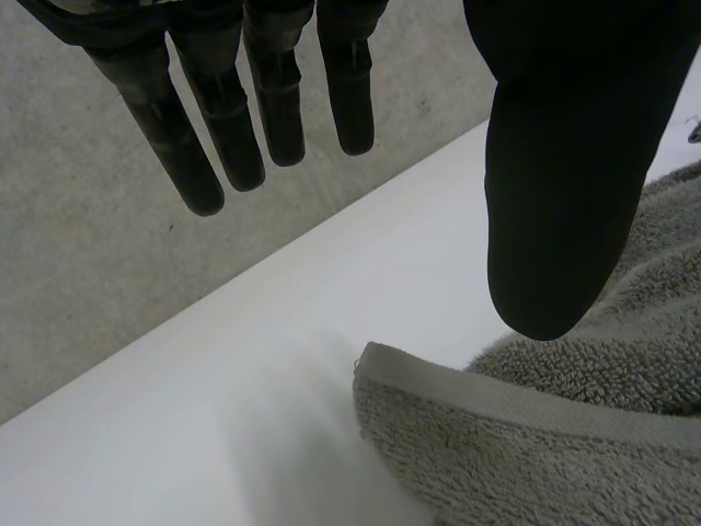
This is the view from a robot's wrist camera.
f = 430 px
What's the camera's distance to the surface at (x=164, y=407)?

~39.7 centimeters

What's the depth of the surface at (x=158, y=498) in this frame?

~30.8 centimeters

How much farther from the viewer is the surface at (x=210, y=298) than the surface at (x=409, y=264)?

~12.5 centimeters

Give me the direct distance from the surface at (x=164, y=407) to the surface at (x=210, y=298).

~18.9 centimeters

